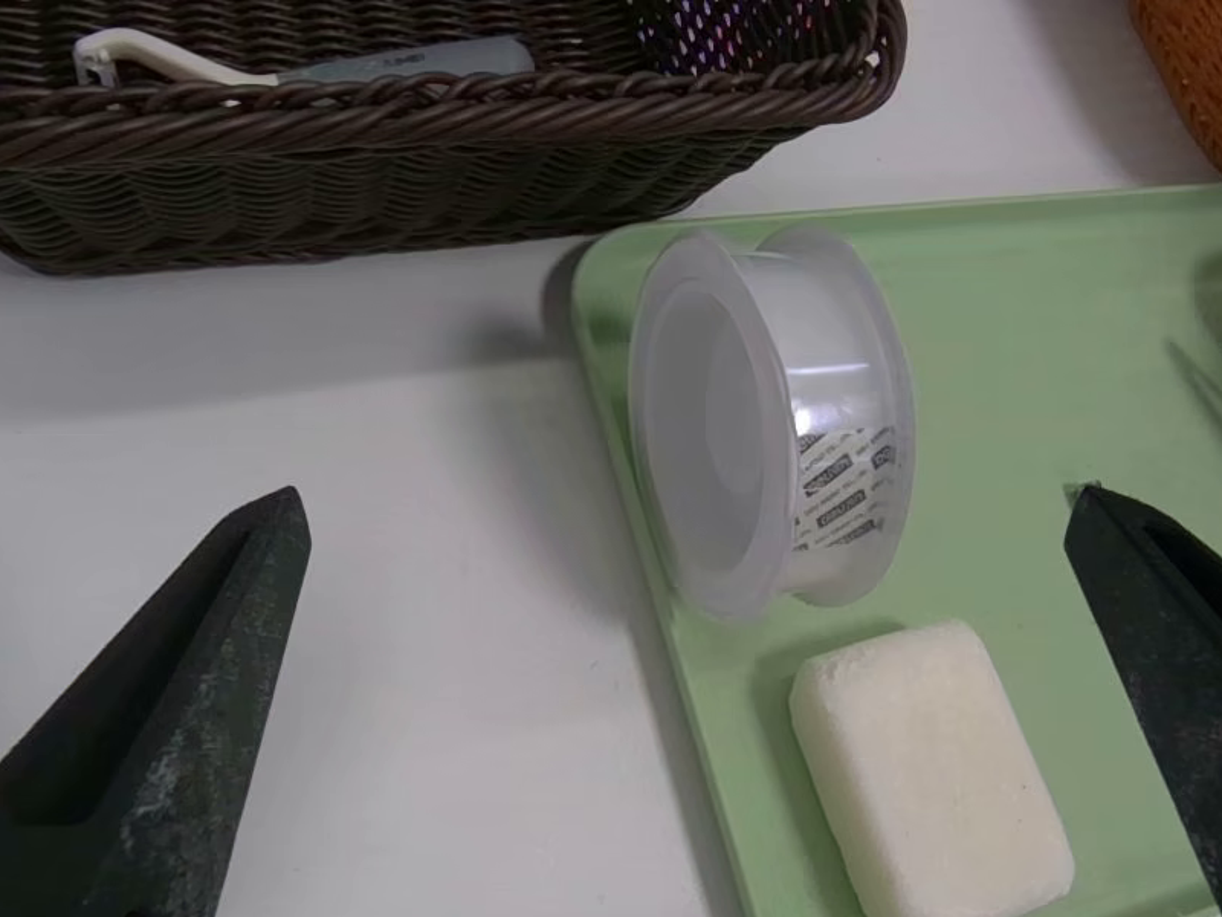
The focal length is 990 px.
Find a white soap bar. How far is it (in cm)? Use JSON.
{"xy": [929, 778], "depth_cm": 27.6}
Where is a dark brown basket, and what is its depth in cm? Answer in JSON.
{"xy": [289, 138], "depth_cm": 23.0}
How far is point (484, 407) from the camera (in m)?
0.32
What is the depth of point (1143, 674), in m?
0.10
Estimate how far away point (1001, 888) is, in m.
0.27
